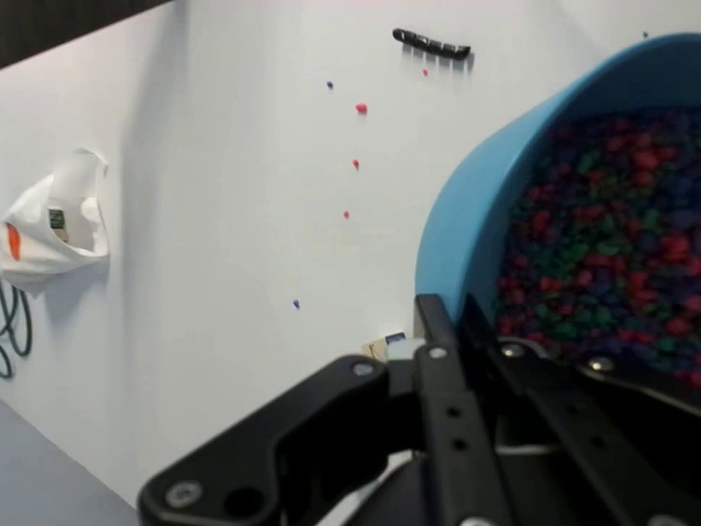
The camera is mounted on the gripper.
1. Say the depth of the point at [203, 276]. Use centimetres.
72.6 centimetres
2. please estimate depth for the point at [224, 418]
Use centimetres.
72.3 centimetres
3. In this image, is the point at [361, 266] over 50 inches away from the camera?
No
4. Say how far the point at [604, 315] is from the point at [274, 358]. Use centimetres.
46.3 centimetres
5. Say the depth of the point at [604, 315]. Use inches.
9.1 inches
